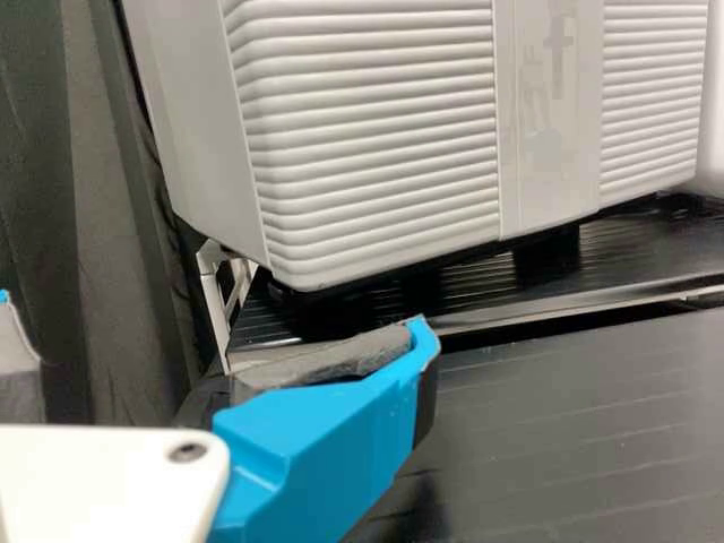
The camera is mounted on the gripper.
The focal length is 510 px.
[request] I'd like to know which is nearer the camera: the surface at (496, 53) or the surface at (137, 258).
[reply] surface at (496, 53)
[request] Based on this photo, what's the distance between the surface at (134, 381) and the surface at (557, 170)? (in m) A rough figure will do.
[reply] 0.85
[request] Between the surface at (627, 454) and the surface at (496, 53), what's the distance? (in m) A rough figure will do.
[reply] 0.24
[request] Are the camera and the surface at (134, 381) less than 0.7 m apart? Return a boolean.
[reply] False
